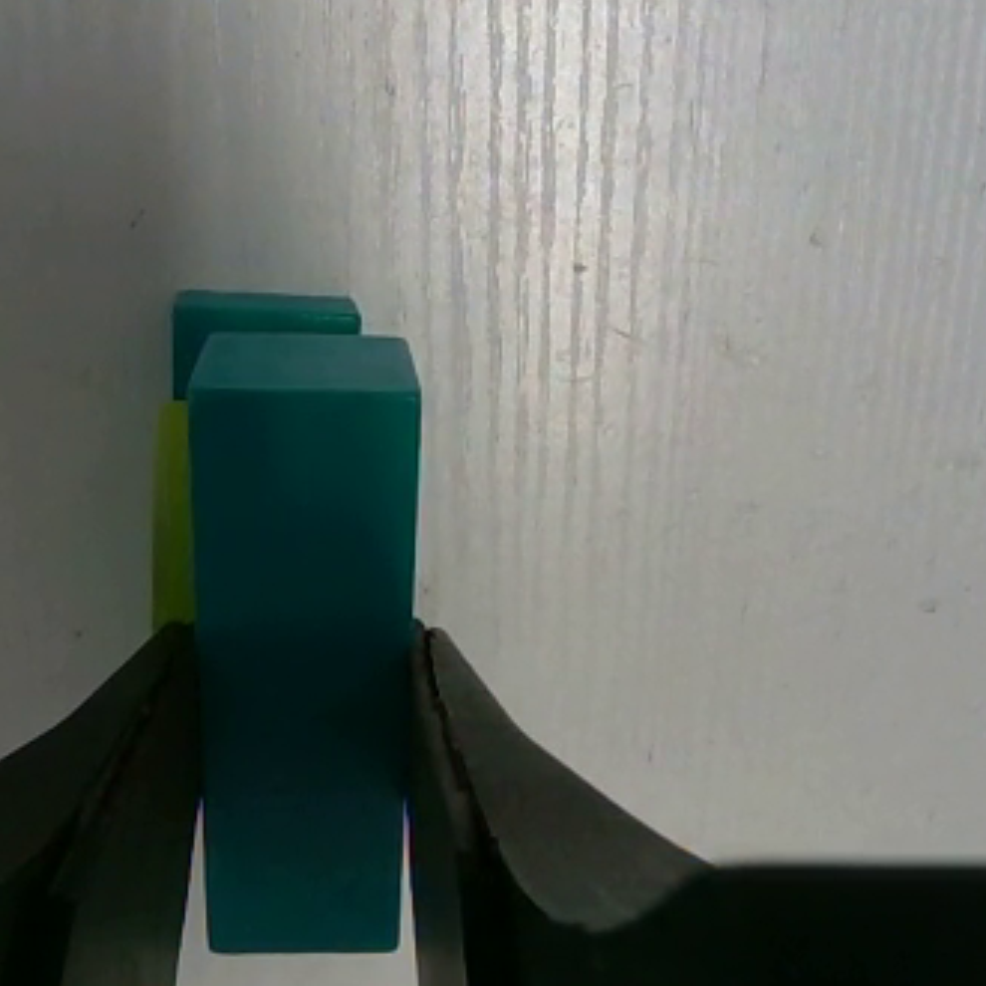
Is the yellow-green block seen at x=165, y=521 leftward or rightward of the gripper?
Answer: Left.
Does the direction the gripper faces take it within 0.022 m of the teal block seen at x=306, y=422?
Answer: No.
